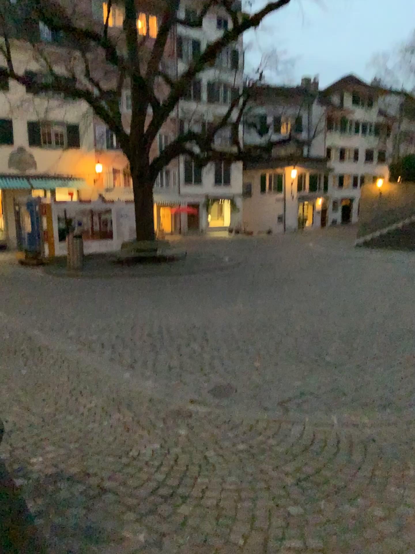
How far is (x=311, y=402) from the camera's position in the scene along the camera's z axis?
4.09 meters

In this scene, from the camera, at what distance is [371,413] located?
3822mm

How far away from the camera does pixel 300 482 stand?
2742 millimetres

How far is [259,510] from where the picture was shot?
2.42 meters

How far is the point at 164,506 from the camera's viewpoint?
2.43 meters

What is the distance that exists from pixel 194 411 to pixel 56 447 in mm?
1223

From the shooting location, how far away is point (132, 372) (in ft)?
16.3

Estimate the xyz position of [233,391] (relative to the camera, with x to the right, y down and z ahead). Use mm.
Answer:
(258, 1161, 4387)

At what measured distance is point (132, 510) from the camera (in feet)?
7.78

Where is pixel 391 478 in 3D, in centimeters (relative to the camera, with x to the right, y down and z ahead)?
(113, 127, 280)

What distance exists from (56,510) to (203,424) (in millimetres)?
1520

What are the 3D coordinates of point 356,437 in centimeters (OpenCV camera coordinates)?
(112, 123, 339)

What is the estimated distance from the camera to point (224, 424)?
366 cm

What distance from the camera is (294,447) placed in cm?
323
